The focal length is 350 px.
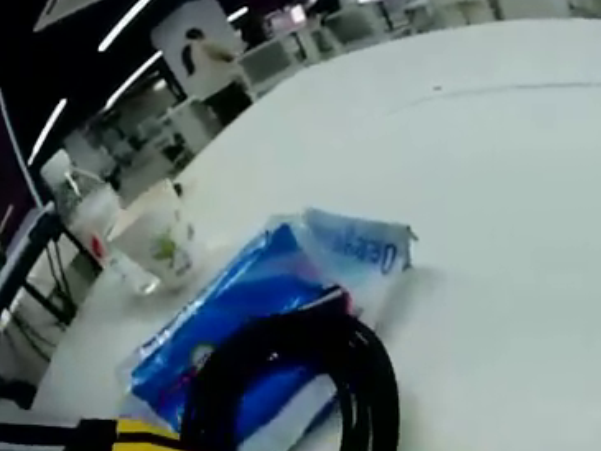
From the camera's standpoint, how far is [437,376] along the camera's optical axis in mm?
133

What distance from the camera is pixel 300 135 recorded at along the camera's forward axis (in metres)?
0.475

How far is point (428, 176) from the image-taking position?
254 millimetres

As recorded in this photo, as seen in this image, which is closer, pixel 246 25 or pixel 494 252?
pixel 494 252

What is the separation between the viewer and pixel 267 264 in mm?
196

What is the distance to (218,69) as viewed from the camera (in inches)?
115.79

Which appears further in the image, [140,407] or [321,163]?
[321,163]

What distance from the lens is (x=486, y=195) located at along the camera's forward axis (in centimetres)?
20.7

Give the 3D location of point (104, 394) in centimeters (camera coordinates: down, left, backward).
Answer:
(14.0, 19.0, -26.0)

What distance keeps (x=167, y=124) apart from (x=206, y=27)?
1.224 m

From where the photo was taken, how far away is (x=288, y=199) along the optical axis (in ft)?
1.092

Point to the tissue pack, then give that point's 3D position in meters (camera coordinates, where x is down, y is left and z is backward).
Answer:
(251, 288), at (0.035, 0.028, -0.195)

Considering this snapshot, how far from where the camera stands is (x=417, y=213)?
226 millimetres

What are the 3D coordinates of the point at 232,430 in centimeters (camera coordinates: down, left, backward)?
(9.7, 3.7, -14.7)

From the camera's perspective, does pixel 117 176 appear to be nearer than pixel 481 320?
No

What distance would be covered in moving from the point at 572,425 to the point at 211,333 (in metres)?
0.184

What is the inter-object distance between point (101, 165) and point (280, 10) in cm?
293.0

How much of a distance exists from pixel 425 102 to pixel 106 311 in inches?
18.25

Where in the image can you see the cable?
(366, 371)
